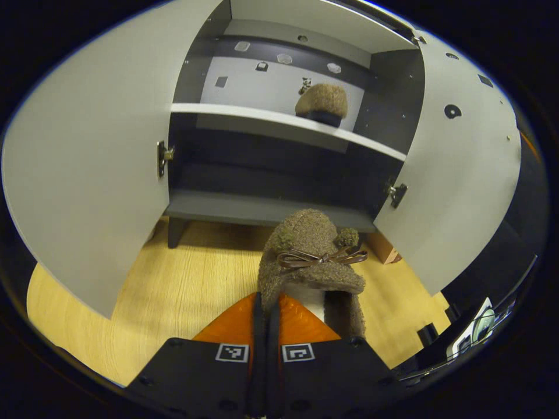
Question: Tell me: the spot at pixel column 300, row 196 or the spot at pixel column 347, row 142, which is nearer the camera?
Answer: The spot at pixel column 300, row 196.

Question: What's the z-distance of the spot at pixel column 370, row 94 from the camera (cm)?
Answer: 43.1 cm.

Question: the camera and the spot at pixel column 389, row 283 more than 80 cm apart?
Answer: No.

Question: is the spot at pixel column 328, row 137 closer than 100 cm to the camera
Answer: Yes.

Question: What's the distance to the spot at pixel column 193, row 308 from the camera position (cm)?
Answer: 24.4 cm.

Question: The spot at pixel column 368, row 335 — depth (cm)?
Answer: 25.6 cm.

